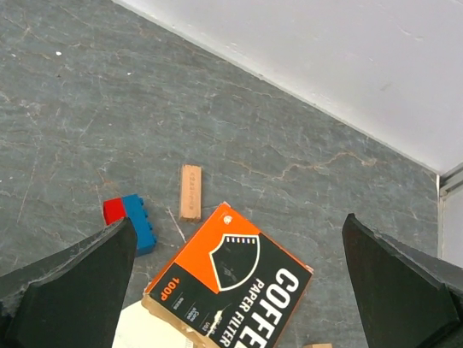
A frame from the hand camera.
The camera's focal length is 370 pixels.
sideways move needed to align with the red-and-blue block in cm? left: 12.9 centimetres
Moving forward 30 centimetres along where it's aimed, does the hand stay short of the red-and-blue block? Return a boolean. false
Determine if the end effector, advanced 4 centimetres along its pointing direction, would still be short of the orange filter box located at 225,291. Return a boolean. true
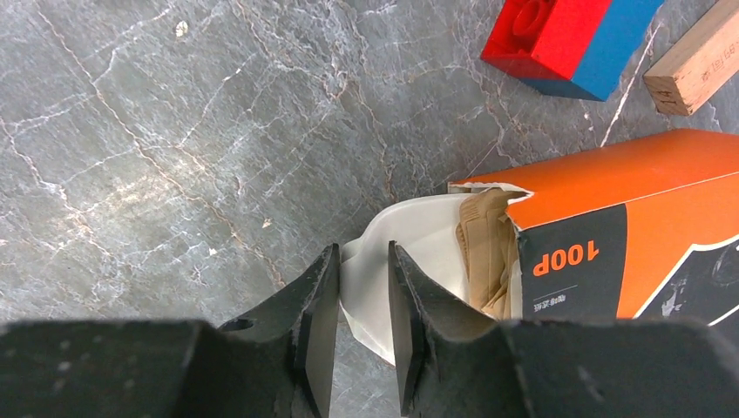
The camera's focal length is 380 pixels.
sideways move needed to align with the wooden block located at 699,64 in cm? right: 14.6 centimetres
Moving forward 3.9 centimetres along where it's aimed, does the hand stay short of the wooden block located at 699,64? Return a boolean. true
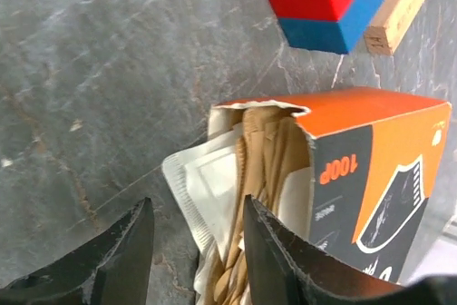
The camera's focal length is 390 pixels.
sideways move needed to align with the wooden block located at 400,7 in cm? right: 11.6 centimetres
Moving forward 31 centimetres along where it's aimed, does the hand stay short of the wooden block located at 400,7? Return a boolean. false
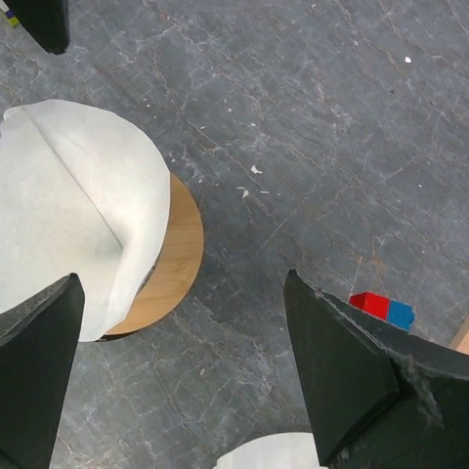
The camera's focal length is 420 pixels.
sideways move needed to align with the red-and-blue block located at 386,307 in cm? right: 15.8 centimetres
Moving forward 5 centimetres along where it's aimed, does the hand stay short of the red-and-blue block located at 386,307? Return a boolean. true
